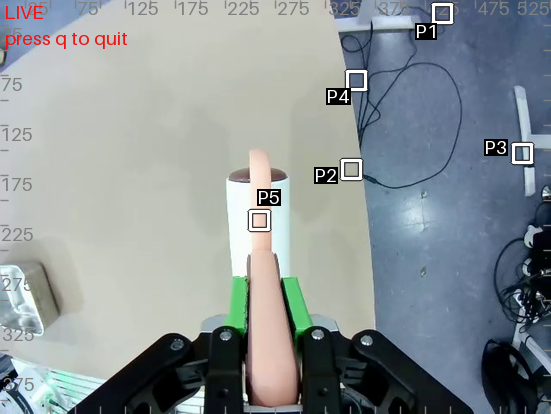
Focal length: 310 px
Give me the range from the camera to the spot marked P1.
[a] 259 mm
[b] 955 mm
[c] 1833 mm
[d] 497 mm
[b] 955 mm
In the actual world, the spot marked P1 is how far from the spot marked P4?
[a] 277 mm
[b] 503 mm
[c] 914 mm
[b] 503 mm
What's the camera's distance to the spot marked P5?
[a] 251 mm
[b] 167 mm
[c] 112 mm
[b] 167 mm
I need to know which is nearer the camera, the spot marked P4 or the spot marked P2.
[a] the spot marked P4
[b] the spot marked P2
[b] the spot marked P2
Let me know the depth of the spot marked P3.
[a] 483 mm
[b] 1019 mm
[b] 1019 mm
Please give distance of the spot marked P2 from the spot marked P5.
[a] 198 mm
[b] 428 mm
[a] 198 mm
